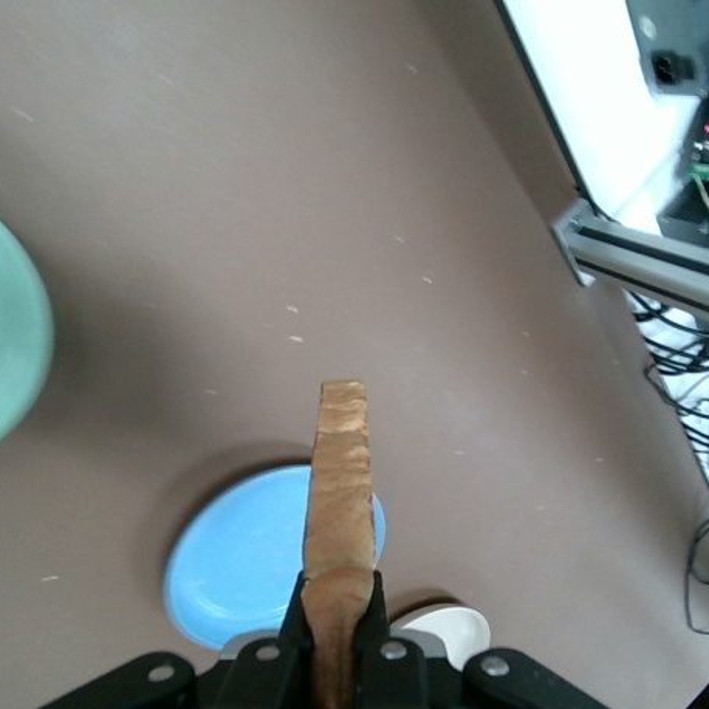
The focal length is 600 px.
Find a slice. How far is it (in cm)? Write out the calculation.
Location: (341, 496)
Edges: (304, 559), (374, 563)
Size in pixels = √((374 − 304)² + (563 − 559)²) = 70 px
Physical size ≈ 1.7 cm
Distance = focal length × physical size / size in pixels = 600 × 1.7 / 70 = 14.6 cm
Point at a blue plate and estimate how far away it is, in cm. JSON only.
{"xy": [239, 561], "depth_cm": 53.4}
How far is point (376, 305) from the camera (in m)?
0.497
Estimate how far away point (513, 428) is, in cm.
64.1
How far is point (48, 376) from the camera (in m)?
0.401
